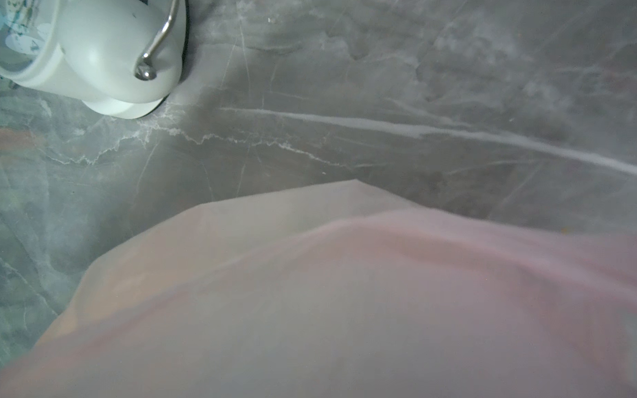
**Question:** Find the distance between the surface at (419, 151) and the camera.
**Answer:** 4.2 inches

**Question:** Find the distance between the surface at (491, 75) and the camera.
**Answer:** 3.6 inches

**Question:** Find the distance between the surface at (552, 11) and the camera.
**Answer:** 3.2 inches

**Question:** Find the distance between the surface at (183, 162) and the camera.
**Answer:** 6.6 inches

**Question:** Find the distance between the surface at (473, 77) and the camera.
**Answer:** 3.7 inches

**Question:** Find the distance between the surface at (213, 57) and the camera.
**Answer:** 5.9 inches

